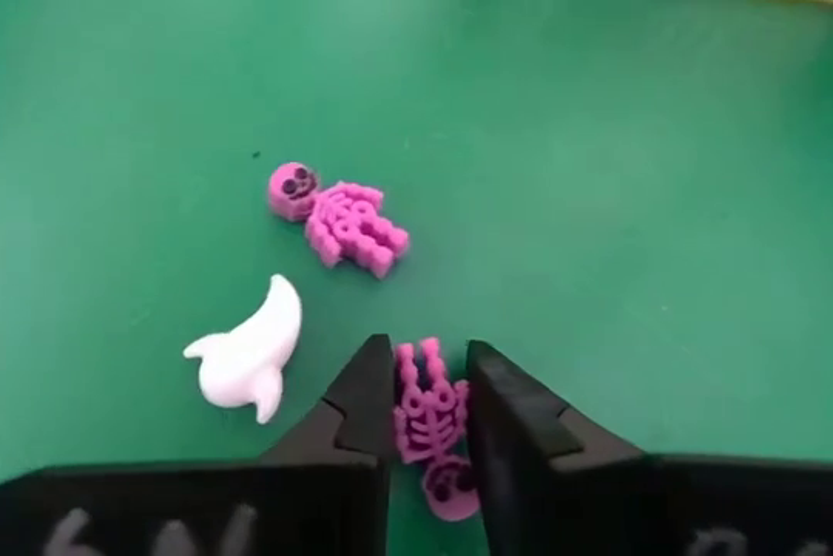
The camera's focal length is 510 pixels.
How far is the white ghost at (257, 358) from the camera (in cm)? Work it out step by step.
Actual span ≈ 2.5 cm
Edge pixels: (207, 400), (301, 323)
Span in pixels = sqrt((301 - 207)^2 + (400 - 323)^2) = 122 px
Depth = focal length * actual span / span in pixels = 510 * 2.5 / 122 = 10.5 cm
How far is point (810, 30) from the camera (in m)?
0.148
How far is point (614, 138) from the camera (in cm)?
13.6
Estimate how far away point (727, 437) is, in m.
0.111
